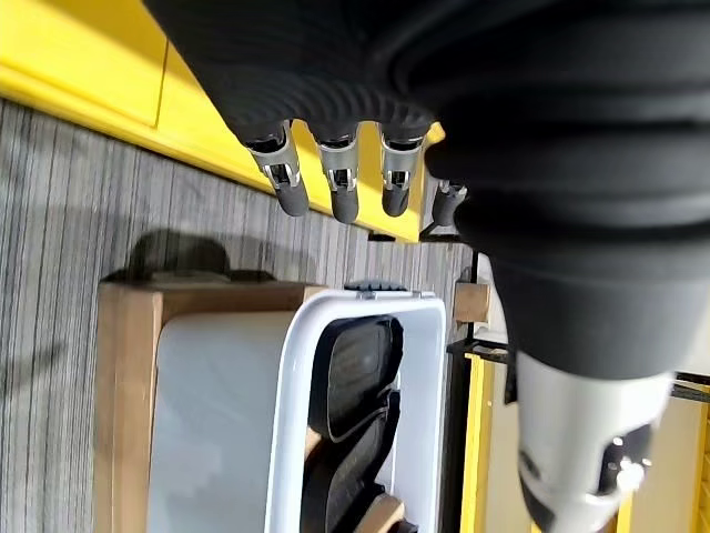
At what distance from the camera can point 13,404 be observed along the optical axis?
0.393 meters

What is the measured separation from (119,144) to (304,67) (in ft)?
1.627

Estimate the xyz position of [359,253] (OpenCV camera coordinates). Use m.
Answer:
(-0.007, -0.088, 0.927)

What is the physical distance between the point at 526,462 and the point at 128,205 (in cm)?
53.6

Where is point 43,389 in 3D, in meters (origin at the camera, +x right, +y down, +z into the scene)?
(-0.381, 0.123, 0.414)

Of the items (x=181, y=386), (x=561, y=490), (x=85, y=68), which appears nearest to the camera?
(x=561, y=490)

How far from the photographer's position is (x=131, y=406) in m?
0.414

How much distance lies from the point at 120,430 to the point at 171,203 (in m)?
0.308

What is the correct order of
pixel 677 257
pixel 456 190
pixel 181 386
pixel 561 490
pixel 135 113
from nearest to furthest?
pixel 677 257 < pixel 561 490 < pixel 456 190 < pixel 135 113 < pixel 181 386

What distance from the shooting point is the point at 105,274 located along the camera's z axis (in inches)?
17.75

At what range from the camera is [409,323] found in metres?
0.511

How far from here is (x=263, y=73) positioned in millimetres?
73

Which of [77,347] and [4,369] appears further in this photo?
[77,347]

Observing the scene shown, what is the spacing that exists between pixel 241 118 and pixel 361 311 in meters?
0.233

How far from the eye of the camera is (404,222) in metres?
0.801

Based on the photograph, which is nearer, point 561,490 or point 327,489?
point 561,490

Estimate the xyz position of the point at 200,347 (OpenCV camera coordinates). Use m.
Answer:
(-0.162, 0.060, 0.347)

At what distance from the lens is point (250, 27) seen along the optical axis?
0.201ft

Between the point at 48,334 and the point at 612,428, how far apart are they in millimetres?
544

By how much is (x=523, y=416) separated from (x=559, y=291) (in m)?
0.034

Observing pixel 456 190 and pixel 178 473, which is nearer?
pixel 456 190

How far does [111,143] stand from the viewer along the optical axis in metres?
0.435

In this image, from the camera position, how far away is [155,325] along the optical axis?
38.9cm
